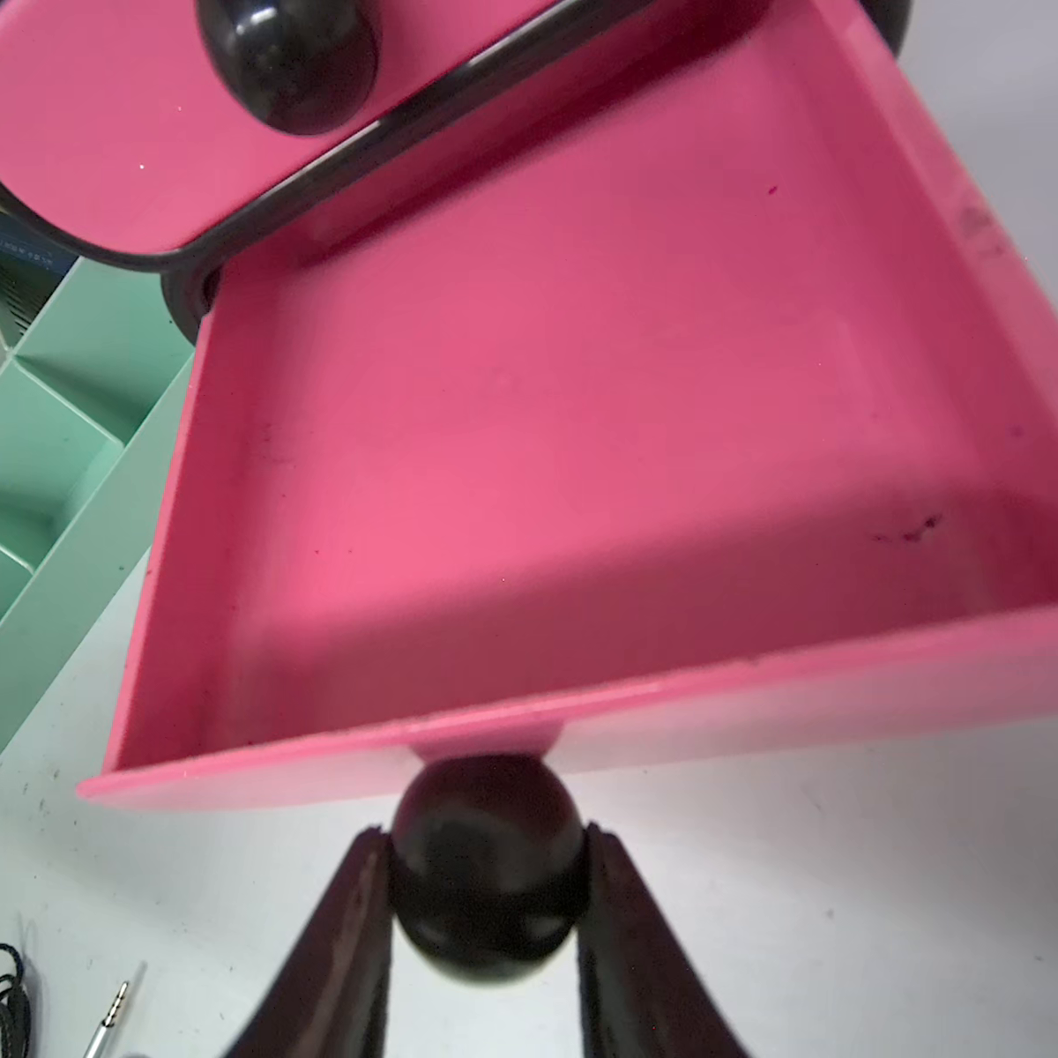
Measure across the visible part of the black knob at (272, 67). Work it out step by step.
True size ≈ 2.8 cm
Edge pixels: (214, 67), (376, 67)
Size in pixels = 376 - 214 = 162 px
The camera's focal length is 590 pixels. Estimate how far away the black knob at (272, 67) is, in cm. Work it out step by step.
Distance from the camera = focal length · true size / size in pixels = 590 · 2.8 / 162 = 10.2 cm
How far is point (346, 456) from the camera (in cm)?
16.0
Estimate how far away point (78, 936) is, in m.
0.27
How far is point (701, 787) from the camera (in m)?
0.17
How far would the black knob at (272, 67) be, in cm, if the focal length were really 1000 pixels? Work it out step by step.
Distance from the camera = focal length · true size / size in pixels = 1000 · 2.8 / 162 = 17.3 cm
